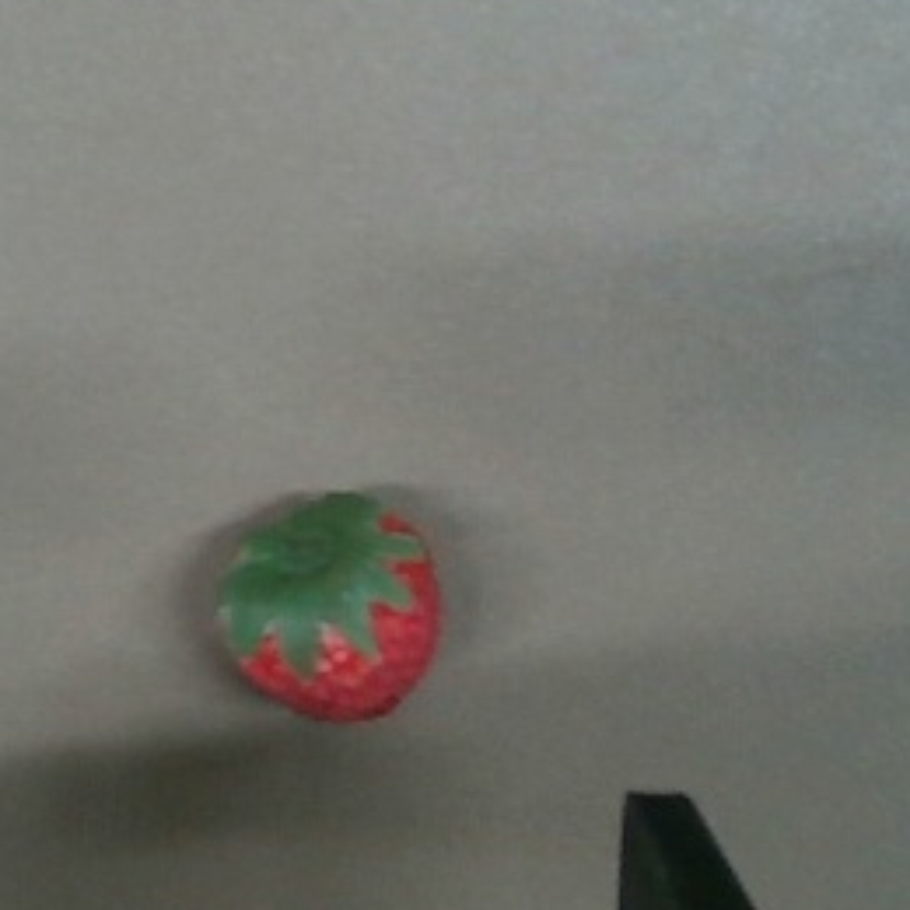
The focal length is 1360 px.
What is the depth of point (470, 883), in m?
0.21
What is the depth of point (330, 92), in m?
0.20
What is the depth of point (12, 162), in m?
0.20
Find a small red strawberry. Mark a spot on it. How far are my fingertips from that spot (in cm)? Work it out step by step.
Where the fingertips would meet: at (223, 867), depth ~ 16.4 cm
Small red strawberry: at (334, 586), depth ~ 18.9 cm
Forward = object depth - fingertip depth = 18.9 - 16.4 = 2.5 cm
Right of the fingertips ~ 1.4 cm
Down from the fingertips ~ -3.0 cm
Distance = sqrt(forward**2 + right**2 + down**2) = sqrt(2.5**2 + 1.4**2 + (-3.0)**2) = 4.1 cm
